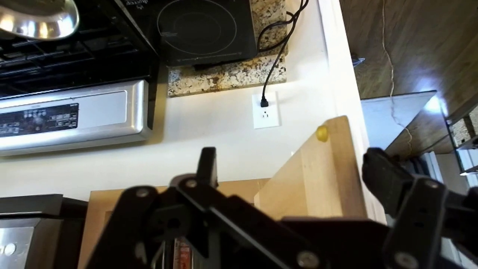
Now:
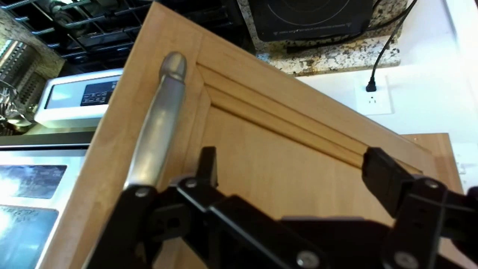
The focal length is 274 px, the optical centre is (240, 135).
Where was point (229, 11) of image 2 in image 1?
[133, 41]
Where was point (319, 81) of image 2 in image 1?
[224, 97]
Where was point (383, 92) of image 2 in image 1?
[274, 107]
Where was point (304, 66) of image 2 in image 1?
[211, 84]
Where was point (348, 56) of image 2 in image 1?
[246, 74]
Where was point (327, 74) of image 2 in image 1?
[231, 90]
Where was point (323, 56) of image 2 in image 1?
[226, 73]
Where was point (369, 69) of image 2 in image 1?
[264, 86]
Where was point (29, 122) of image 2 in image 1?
out of view
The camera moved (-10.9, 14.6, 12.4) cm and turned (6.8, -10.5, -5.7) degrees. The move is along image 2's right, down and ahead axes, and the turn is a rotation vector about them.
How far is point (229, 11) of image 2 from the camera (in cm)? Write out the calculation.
Same point in image 1: (133, 41)
Lens distortion: small
Without the rotation = (133, 41) rotated by (-6.8, 10.5, 5.7) degrees = (197, 73)
Shift in y = 73 - 11 = 62 px
Pixels from centre = 73 - 135 = -62 px
Depth = (focal length · move down - pixels from centre · move ahead) / shift = (274 · 14.6 - (-62) · 12.4) / 62 = (4000.4 - (-768.8)) / 62 = 4769.2 / 62 = 76.9 cm
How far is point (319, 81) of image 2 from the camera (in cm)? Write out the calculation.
Same point in image 1: (224, 97)
Lens distortion: small
Without the rotation = (224, 97) rotated by (-6.8, 10.5, 5.7) degrees = (277, 131)
Shift in y = 131 - 81 = 50 px
Pixels from centre = 131 - 135 = -4 px
Depth = (focal length · move down - pixels from centre · move ahead) / shift = (274 · 14.6 - (-4) · 12.4) / 50 = (4000.4 - (-49.6)) / 50 = 4050 / 50 = 81.0 cm
